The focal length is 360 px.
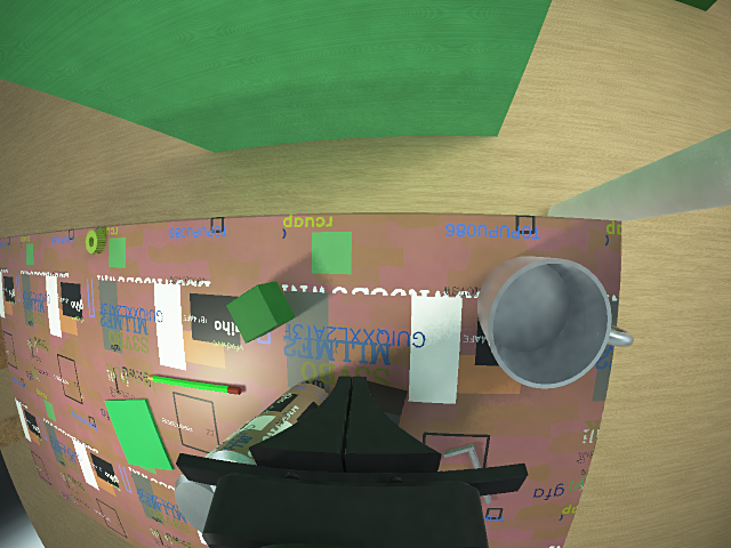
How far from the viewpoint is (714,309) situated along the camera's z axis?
0.88 meters

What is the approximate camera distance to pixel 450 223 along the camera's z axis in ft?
0.92

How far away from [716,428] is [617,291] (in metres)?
1.51

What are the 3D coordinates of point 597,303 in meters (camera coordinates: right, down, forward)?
(0.148, 0.019, 0.198)

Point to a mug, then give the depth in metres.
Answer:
(546,320), 0.263 metres

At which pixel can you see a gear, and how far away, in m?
[95,241], 0.356 m

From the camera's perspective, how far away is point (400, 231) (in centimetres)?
28.9

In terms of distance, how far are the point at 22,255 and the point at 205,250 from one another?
46.0 cm

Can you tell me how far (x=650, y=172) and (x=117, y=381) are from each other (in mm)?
816

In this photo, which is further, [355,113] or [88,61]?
[355,113]

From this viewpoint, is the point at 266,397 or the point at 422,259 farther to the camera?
the point at 266,397

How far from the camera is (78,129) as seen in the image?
1483 millimetres

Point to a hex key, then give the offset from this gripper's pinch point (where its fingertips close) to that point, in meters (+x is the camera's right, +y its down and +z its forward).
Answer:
[473,460], offset (0.100, 0.116, 0.126)

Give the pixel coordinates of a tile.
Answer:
(138,433)

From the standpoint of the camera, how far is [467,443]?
0.29 m

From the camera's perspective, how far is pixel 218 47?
1.752ft

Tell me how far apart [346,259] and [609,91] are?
4.017ft

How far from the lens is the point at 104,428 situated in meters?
0.40

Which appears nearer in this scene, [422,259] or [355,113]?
[422,259]

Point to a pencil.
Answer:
(197,385)

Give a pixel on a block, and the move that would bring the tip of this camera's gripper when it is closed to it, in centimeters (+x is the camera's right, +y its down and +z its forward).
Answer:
[259, 311], offset (-8.0, -2.0, 12.6)

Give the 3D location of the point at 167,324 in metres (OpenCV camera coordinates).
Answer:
(-0.216, 0.055, 0.351)

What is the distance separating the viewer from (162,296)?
350mm
